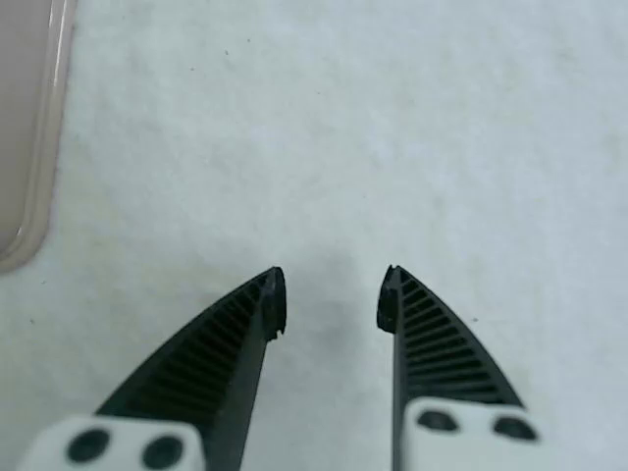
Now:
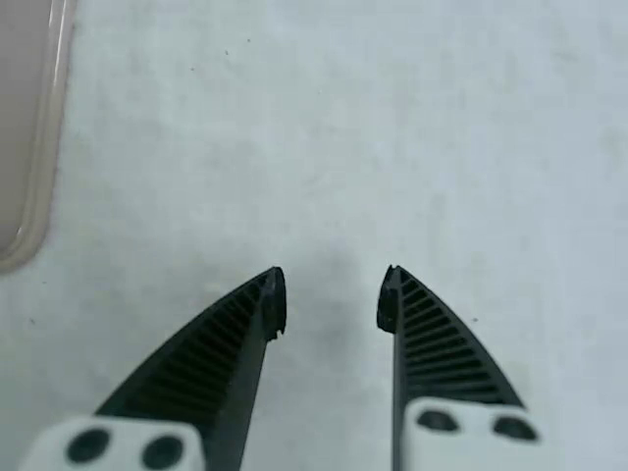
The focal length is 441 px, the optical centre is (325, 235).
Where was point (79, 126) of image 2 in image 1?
[79, 126]
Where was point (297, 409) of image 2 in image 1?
[297, 409]
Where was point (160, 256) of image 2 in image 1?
[159, 256]
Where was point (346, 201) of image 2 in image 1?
[346, 201]
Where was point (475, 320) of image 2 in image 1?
[475, 320]
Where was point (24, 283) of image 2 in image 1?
[23, 283]
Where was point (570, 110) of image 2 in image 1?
[570, 110]
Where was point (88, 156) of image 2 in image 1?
[88, 156]
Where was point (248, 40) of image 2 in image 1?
[248, 40]
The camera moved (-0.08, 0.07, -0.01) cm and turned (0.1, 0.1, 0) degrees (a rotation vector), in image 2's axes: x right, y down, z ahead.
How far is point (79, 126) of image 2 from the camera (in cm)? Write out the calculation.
Same point in image 1: (79, 126)
Lens distortion: small
Without the rotation = (79, 126) rotated by (-0.1, -0.1, 0) degrees = (78, 127)
Disparity in x = 78 - 79 = -1 px, too small to triangulate
Depth by eye: about 20.5 cm
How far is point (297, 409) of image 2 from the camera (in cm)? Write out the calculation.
Same point in image 1: (297, 409)
Lens distortion: small
Without the rotation = (297, 409) rotated by (-0.1, -0.1, 0) degrees = (296, 410)
Disparity in x = 296 - 297 = -1 px, too small to triangulate
Depth by eye: about 20.7 cm
